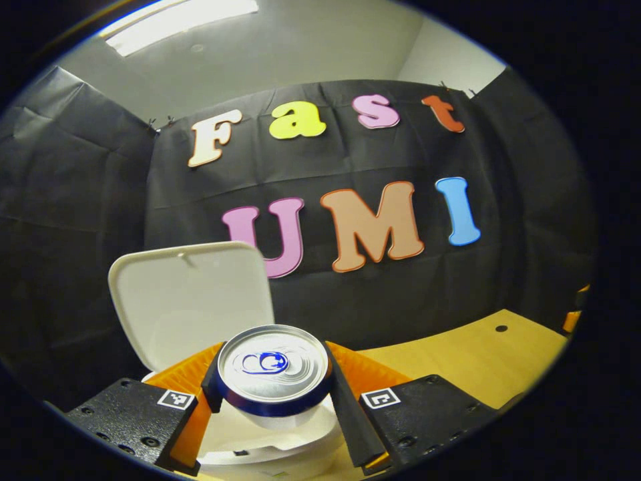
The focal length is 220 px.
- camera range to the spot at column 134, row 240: 0.65m.
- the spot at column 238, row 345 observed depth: 0.11m.
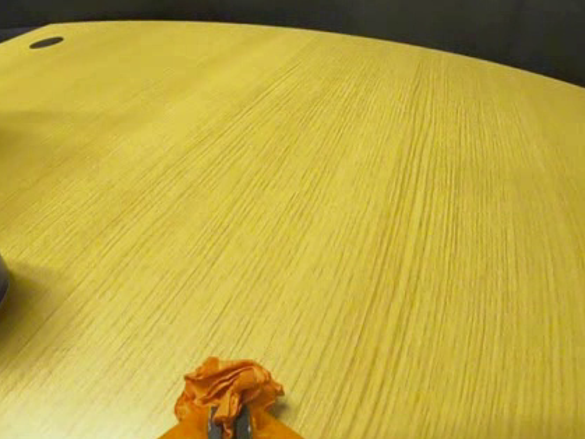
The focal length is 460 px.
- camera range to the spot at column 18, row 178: 0.26m.
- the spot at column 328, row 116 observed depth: 0.34m.
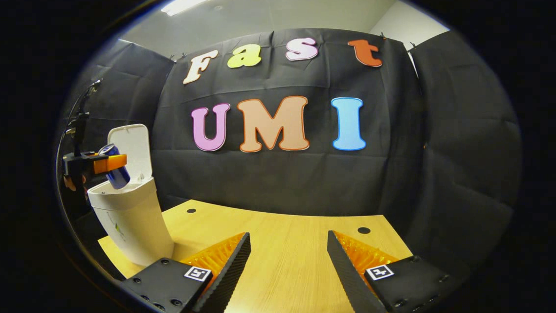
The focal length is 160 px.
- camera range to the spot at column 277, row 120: 0.78m.
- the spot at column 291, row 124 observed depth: 0.77m.
